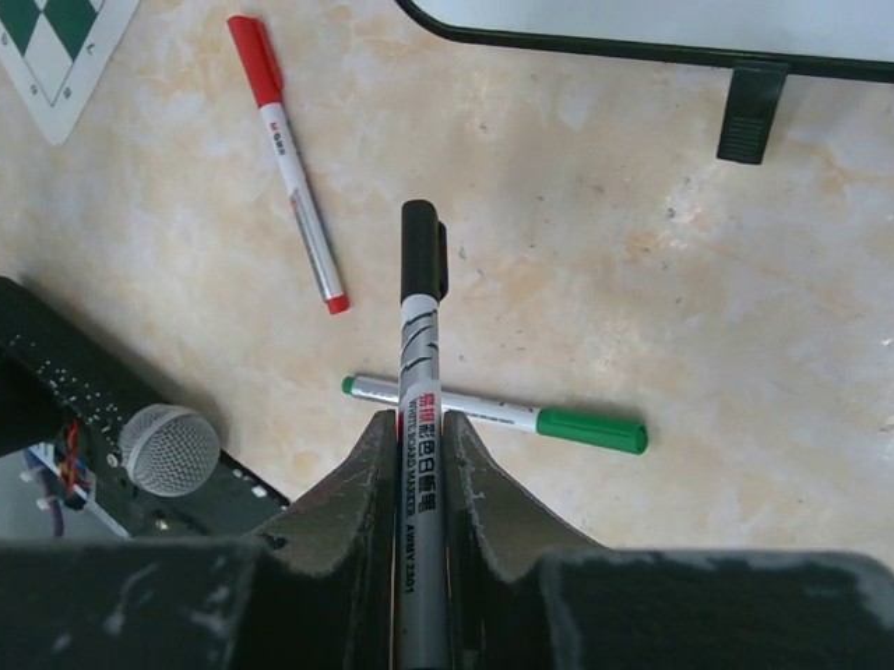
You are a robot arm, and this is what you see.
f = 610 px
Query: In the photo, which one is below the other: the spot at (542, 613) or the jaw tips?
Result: The spot at (542, 613).
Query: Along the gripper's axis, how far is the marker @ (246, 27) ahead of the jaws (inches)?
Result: 7.8 in.
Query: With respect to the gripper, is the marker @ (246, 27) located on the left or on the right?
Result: Left.
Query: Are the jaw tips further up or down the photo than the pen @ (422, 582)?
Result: Up.
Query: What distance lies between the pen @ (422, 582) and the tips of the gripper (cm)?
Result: 5.0 cm.
